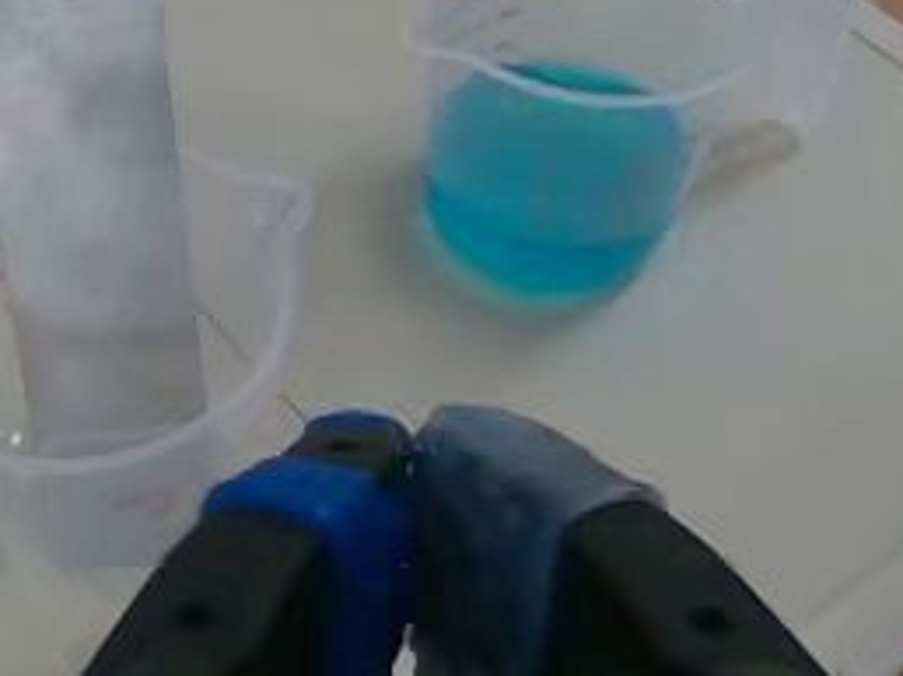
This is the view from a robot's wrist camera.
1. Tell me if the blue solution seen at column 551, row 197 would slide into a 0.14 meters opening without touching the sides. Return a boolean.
True
